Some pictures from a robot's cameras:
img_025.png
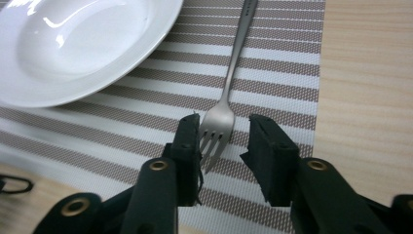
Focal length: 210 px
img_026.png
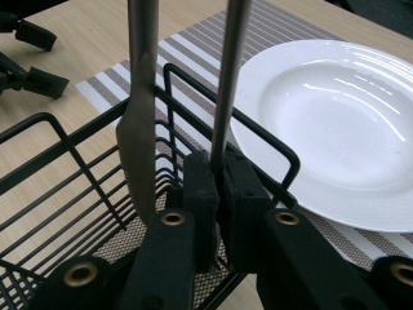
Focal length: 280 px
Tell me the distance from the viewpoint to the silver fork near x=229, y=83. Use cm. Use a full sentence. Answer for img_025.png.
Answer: As far as I can tell, the silver fork near x=229, y=83 is 17.2 cm from the camera.
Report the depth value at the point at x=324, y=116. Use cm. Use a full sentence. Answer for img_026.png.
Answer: Along the camera's viewing axis, the point at x=324, y=116 is 28.4 cm out.
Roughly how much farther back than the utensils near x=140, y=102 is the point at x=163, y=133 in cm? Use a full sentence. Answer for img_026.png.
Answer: Measured from the camera, the point at x=163, y=133 sits behind the utensils near x=140, y=102 by 15.5 cm.
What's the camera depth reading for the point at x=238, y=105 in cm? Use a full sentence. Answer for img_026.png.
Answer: The estimated depth of the point at x=238, y=105 from the camera is 25.3 cm.
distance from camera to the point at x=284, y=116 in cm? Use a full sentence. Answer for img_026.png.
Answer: The z-distance from the camera to the point at x=284, y=116 is 28.1 cm.
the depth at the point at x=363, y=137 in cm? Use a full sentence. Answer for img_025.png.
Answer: The estimated depth of the point at x=363, y=137 from the camera is 14.0 cm.
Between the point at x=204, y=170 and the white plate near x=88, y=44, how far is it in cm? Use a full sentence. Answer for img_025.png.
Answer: As the crow flies, the white plate near x=88, y=44 to the point at x=204, y=170 is 18.3 cm.
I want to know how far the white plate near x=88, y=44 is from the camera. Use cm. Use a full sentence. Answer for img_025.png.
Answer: The estimated depth of the white plate near x=88, y=44 from the camera is 22.2 cm.
